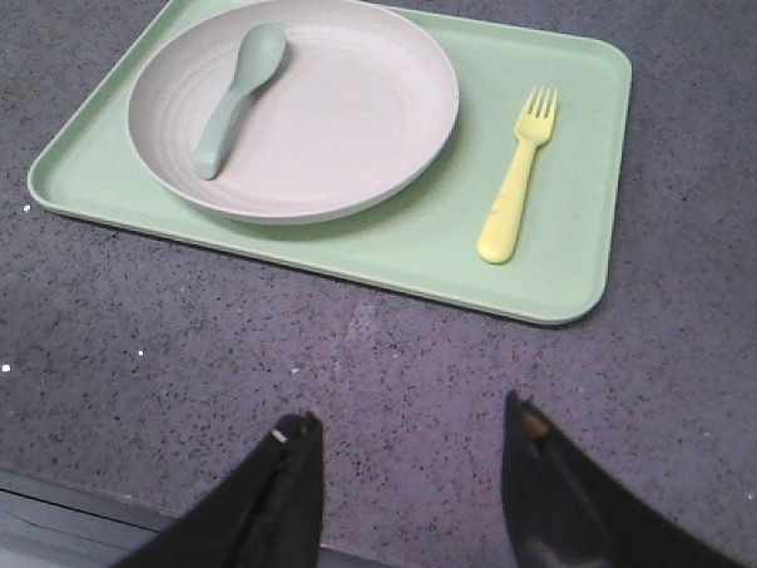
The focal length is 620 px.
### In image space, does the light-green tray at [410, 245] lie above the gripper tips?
yes

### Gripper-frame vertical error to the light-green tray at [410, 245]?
down: 1.6 inches

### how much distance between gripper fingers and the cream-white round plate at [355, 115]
14.4 inches

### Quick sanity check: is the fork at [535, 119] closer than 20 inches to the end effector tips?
yes

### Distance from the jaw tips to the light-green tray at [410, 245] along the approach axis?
10.6 inches

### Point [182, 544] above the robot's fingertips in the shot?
no

